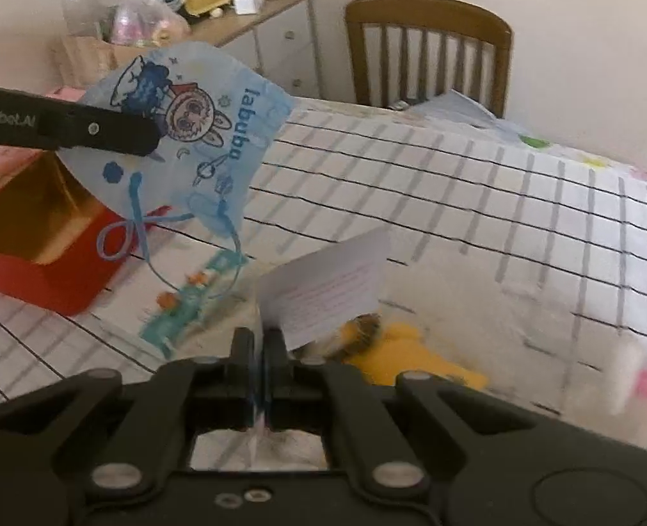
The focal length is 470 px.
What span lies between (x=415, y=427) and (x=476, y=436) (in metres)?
0.01

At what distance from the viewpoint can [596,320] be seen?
34.1 cm

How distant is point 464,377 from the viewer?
301 mm

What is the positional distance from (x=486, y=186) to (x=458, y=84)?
2.359 feet

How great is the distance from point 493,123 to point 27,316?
0.97 meters

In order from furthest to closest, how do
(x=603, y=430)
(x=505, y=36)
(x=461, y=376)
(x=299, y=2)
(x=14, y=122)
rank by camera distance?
(x=299, y=2) > (x=505, y=36) > (x=461, y=376) > (x=603, y=430) > (x=14, y=122)

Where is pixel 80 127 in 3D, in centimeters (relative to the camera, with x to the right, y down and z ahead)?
(-9.9, -5.5, 17.1)

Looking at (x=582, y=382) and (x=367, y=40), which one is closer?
(x=582, y=382)

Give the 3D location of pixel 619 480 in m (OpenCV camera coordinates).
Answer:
(0.044, 0.031, 0.054)

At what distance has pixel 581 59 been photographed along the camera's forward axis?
985mm

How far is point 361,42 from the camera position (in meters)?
1.14

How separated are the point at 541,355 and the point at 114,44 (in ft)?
2.85

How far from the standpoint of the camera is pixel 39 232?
0.50m

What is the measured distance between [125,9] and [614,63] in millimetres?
1134

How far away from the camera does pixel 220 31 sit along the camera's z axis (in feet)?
3.02

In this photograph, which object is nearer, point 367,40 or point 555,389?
point 555,389

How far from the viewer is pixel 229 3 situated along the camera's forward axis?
1.07 metres

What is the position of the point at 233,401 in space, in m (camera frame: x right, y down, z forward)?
(-0.017, 0.028, 0.091)

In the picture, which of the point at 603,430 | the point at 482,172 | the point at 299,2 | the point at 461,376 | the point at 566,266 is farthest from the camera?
the point at 299,2

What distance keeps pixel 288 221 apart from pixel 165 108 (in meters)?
0.26

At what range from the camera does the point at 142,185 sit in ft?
0.71

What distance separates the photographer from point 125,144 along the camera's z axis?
199 mm

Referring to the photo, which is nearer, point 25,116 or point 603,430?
point 25,116
